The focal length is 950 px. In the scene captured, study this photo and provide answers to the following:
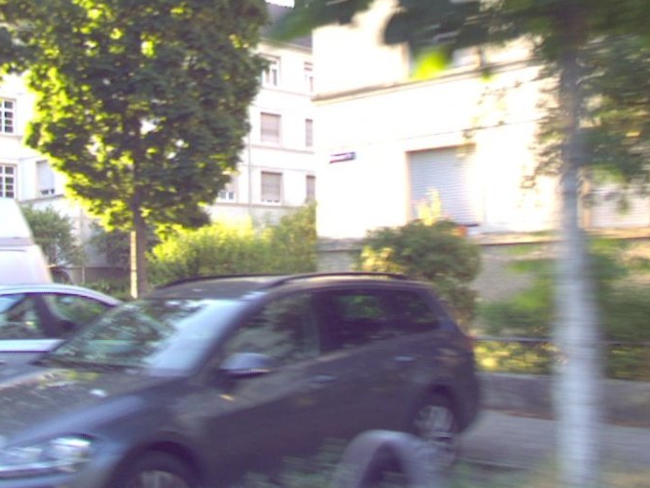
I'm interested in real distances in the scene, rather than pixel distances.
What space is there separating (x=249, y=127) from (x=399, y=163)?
3.25m

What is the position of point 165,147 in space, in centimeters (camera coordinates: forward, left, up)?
(1635, 279, 163)

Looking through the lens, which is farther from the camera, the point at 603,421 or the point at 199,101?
the point at 199,101

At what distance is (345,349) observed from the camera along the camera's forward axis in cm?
607

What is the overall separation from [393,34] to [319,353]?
220cm

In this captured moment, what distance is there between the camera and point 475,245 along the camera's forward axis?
50.7 feet

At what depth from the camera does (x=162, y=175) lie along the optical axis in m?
15.9

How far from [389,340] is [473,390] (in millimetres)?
981

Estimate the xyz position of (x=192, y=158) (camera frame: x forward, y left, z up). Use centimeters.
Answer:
(1624, 230, 143)

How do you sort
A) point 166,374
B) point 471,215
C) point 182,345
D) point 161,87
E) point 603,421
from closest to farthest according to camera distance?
point 166,374, point 182,345, point 603,421, point 161,87, point 471,215

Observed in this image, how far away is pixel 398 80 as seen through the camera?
755 inches

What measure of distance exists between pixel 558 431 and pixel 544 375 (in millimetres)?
1223

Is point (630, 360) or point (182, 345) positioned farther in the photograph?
point (630, 360)

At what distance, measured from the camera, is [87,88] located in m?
16.4

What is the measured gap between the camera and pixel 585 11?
4699 millimetres

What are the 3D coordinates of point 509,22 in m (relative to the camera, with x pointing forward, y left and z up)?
(4.57, -0.83, 0.99)

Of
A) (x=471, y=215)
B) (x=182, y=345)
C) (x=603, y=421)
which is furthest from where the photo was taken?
(x=471, y=215)

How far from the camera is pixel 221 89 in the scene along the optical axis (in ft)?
54.5

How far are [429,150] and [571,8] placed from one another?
562 inches

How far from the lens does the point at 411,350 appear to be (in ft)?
21.5

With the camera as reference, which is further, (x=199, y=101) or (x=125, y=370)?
(x=199, y=101)

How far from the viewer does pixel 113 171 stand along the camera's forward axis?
55.9 feet

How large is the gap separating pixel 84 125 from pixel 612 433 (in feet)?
37.7
